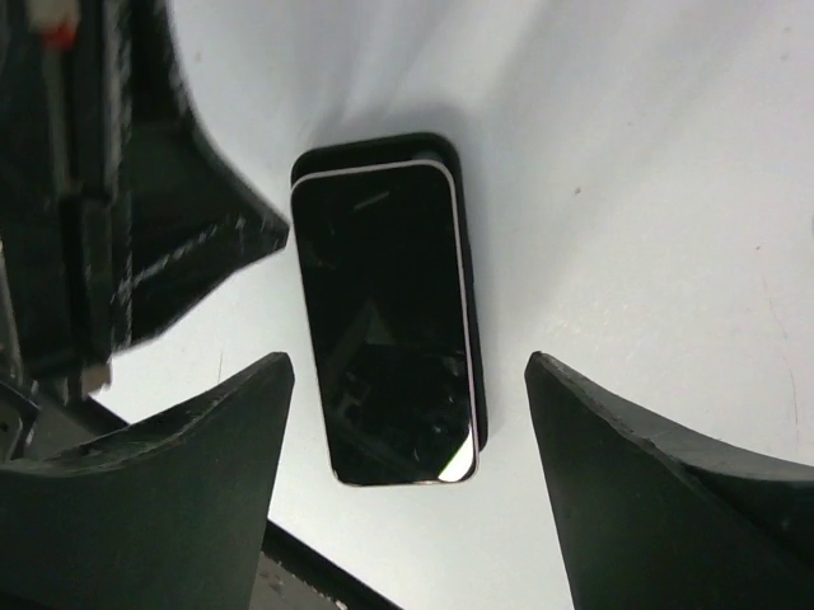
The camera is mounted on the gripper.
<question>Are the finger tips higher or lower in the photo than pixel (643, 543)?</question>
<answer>Higher.</answer>
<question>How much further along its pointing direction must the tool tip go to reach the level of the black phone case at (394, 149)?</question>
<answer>0.10 metres.</answer>
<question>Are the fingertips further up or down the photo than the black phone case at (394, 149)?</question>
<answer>Down.</answer>
